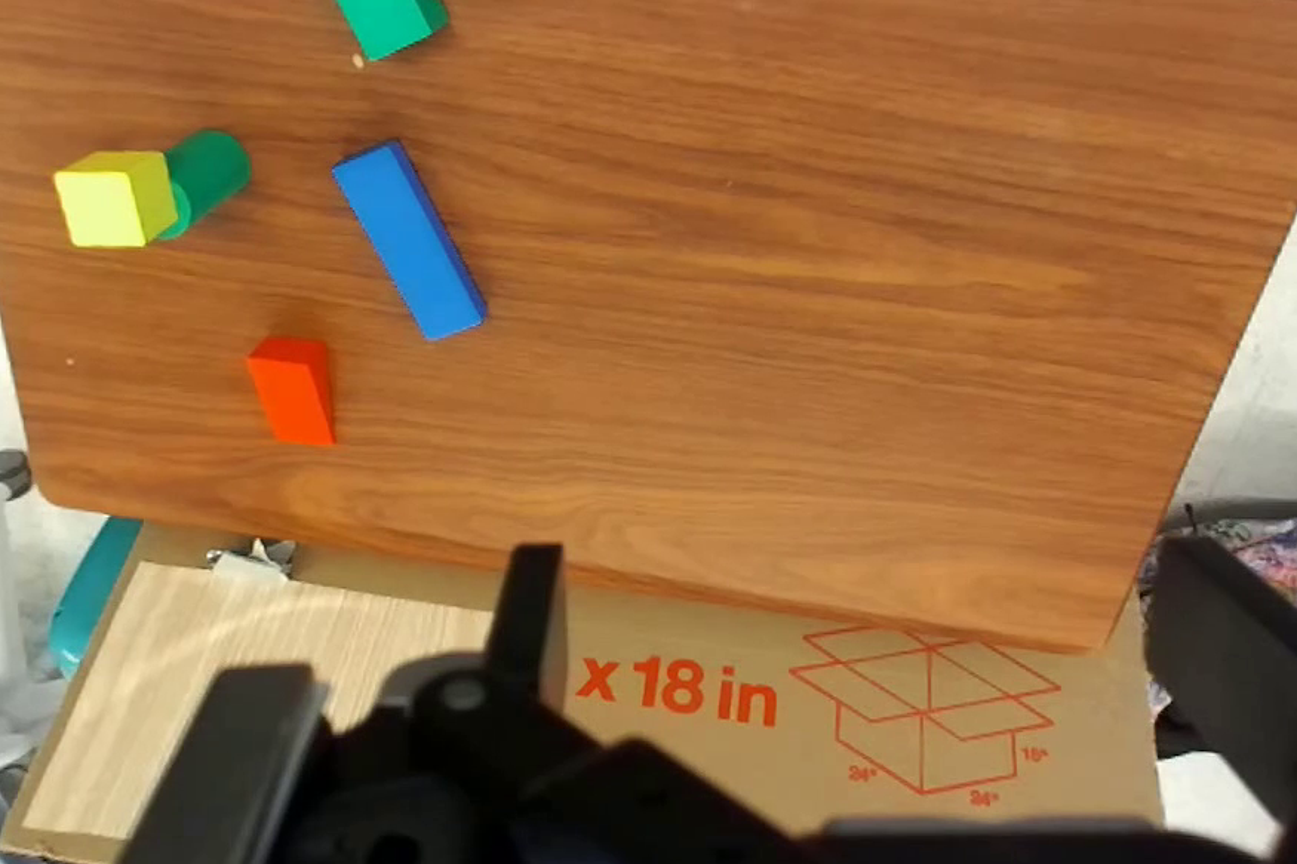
Does a tool sliding straight from the blue oblong block at x=411, y=240 to the green cylinder at x=211, y=174 move toward the image's right edge?
Answer:
no
To remove the orange-red wedge at x=295, y=390 from the shot by discarding one half, left or right, which half goes?
Answer:
left
After a 90-degree clockwise rotation of the image, is the blue oblong block at x=411, y=240 positioned above or below the yellow cube at x=116, y=200?
Answer:
below
